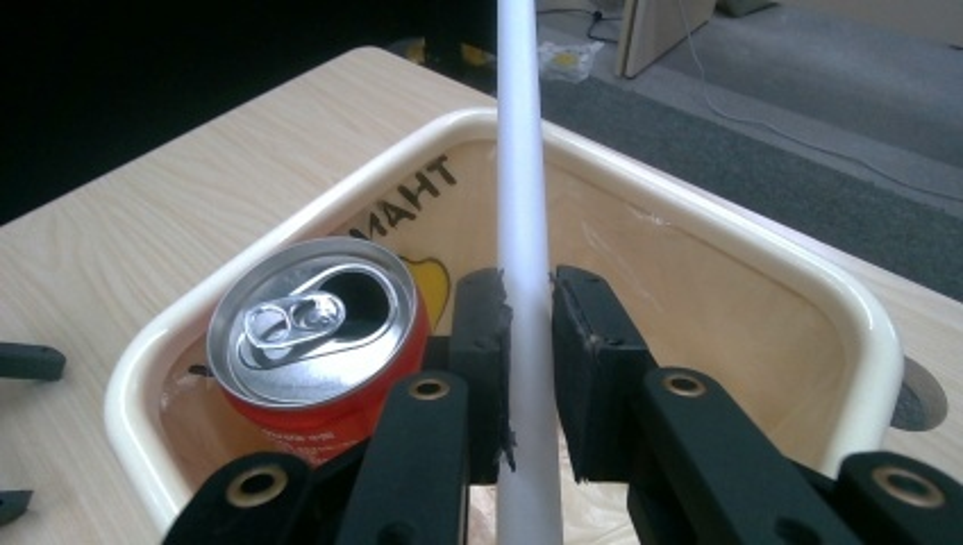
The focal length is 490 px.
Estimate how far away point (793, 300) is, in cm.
14.2
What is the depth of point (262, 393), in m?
0.11
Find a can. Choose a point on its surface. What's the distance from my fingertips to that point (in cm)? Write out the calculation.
Where the fingertips would meet: at (519, 310), depth ≈ 11.2 cm
Can: at (319, 321), depth ≈ 12.7 cm
Ahead = object depth - fingertip depth = 12.7 - 11.2 = 1.5 cm
Right of the fingertips ≈ -5.0 cm
Down from the fingertips ≈ 0.4 cm
Total distance = sqrt(ahead^2 + right^2 + down^2) = sqrt(1.5^2 + (-5.0)^2 + 0.4^2) = 5.2 cm
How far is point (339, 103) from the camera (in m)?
0.47
